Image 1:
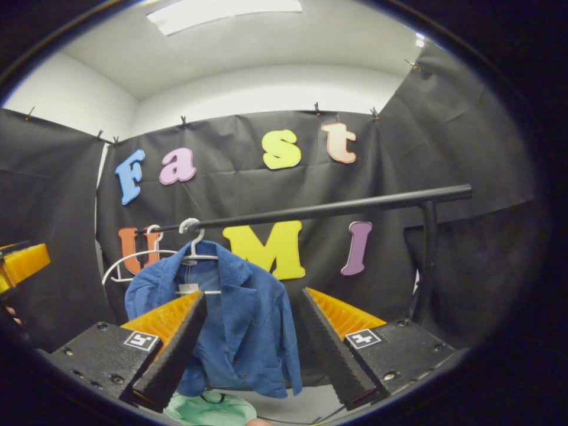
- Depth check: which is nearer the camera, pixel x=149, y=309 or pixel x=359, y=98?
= pixel x=149, y=309
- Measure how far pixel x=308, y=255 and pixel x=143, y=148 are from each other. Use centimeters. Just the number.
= 113.5
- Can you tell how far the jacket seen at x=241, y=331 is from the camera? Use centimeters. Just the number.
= 33.7
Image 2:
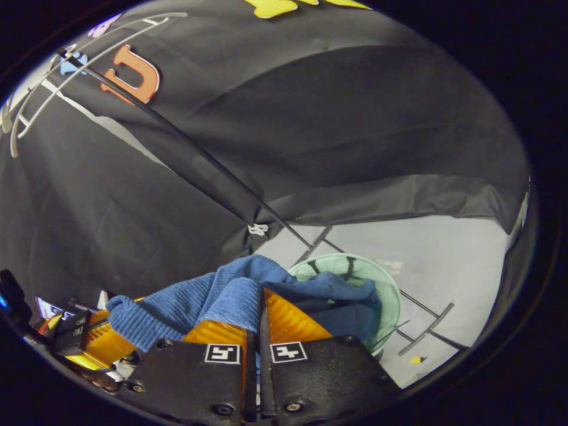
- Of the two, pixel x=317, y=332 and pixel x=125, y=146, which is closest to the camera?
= pixel x=317, y=332
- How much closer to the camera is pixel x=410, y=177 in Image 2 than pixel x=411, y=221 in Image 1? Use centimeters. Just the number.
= 10.7
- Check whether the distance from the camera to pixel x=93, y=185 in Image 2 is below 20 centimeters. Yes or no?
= no
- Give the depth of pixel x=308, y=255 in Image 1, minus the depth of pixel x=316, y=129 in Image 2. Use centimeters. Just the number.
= 31.1
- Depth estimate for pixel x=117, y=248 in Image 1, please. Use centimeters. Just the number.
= 72.6
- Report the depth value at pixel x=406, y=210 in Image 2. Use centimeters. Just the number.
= 82.0
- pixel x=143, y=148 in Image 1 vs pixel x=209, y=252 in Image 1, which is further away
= pixel x=143, y=148 in Image 1
